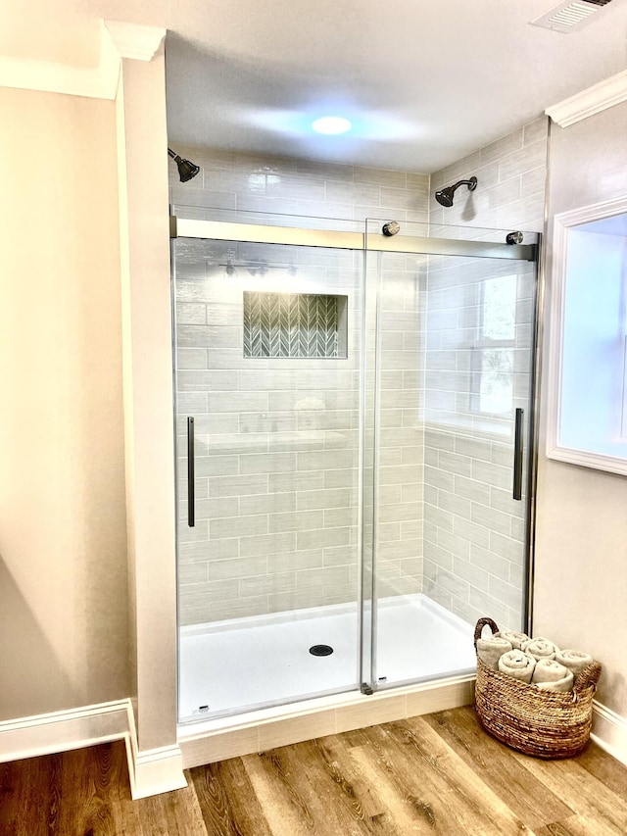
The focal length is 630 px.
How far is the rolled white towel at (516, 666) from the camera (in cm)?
238.5
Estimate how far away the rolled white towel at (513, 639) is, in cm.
257.2
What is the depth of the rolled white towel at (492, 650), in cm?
247.7
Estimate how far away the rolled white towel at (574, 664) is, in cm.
237.9
